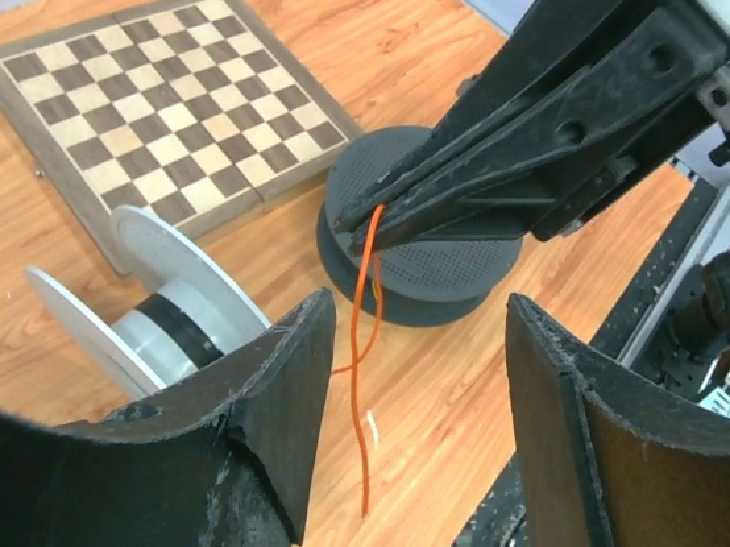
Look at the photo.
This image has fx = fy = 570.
Does dragging the white spool @ <178, 270> leftward take it away from the middle of the image? Format: JSON
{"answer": "yes"}

If the dark grey spool @ <443, 276> were moved slightly leftward in the frame, would it get farther from the white spool @ <178, 270> in the image? Format: JSON
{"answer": "no"}

